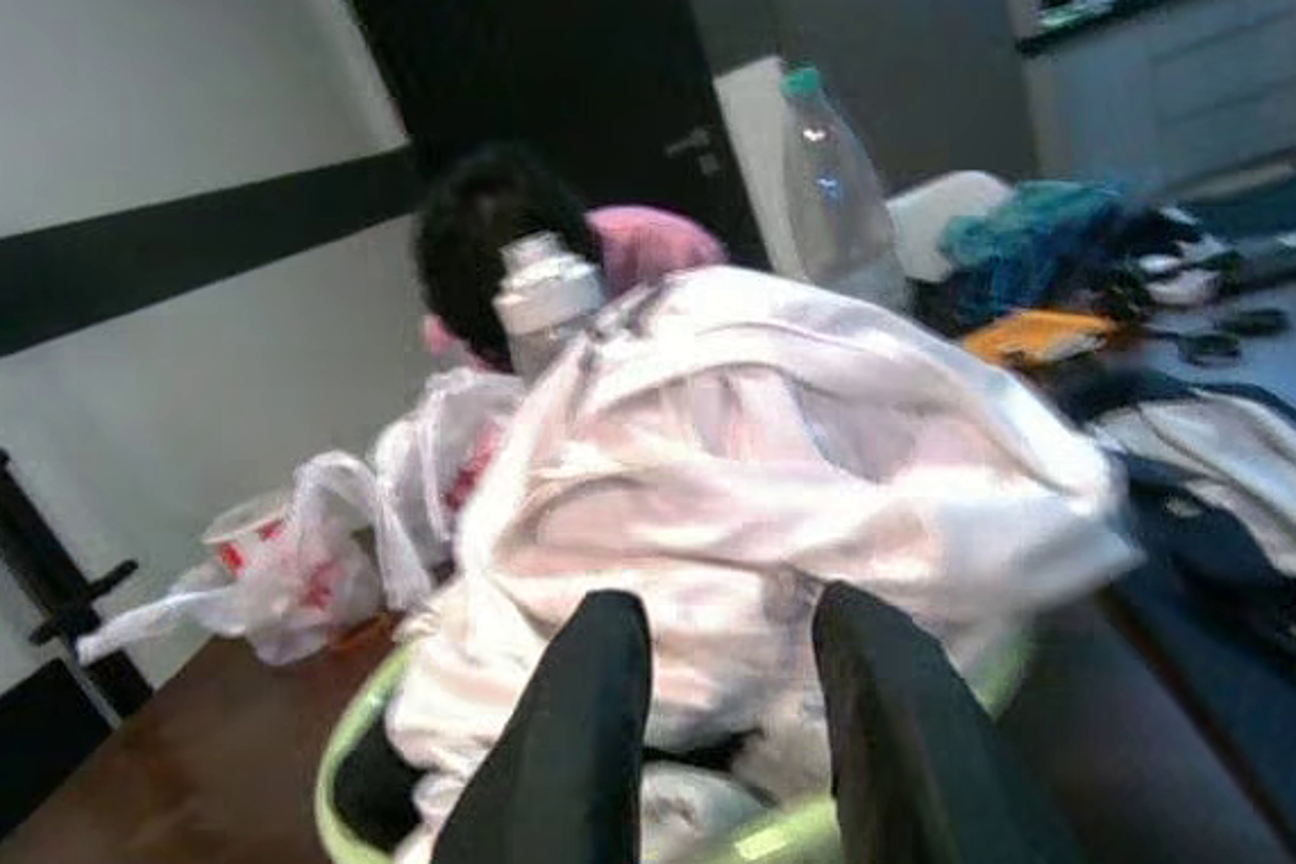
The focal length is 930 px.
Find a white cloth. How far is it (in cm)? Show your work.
Position in the image: (756, 441)
Endpoints: (448, 587), (1040, 402)
Span in pixels = sqrt((1040 - 448)**2 + (587 - 402)**2) = 620 px
True span ~ 23.5 cm
Distance from the camera = focal length * true span / span in pixels = 930 * 23.5 / 620 = 35.2 cm
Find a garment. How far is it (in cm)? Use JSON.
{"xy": [645, 241], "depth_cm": 109.6}
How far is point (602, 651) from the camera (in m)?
0.087
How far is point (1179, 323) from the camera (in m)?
0.762
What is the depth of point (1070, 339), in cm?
80.4
